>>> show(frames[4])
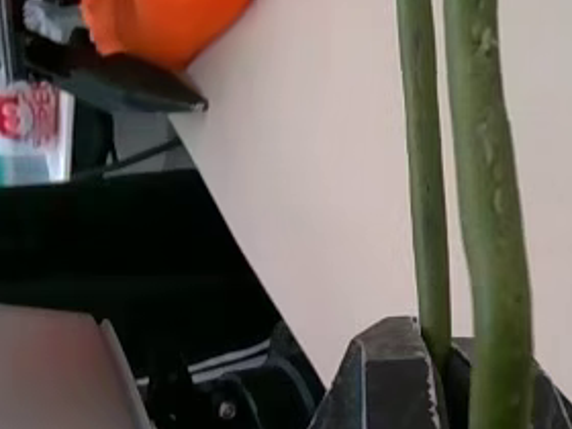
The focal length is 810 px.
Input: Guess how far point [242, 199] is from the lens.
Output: 0.318 m
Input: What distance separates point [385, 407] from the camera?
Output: 0.069 m
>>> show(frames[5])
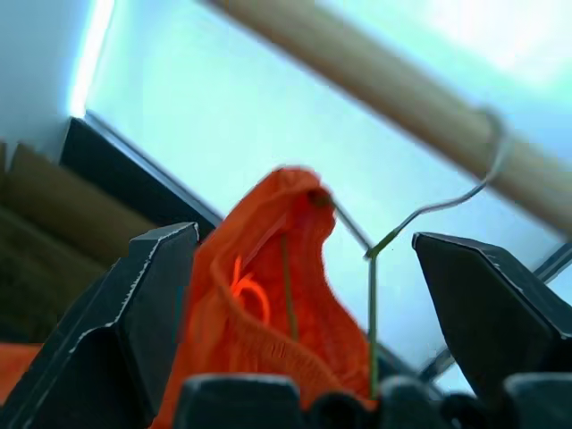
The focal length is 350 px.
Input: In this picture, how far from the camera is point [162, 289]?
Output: 0.076 m
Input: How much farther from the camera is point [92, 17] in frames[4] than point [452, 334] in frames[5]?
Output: 0.252 m
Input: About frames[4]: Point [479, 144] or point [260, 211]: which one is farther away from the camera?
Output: point [260, 211]
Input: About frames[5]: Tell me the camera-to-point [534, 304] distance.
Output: 0.064 m
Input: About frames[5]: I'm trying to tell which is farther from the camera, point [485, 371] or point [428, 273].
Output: point [428, 273]
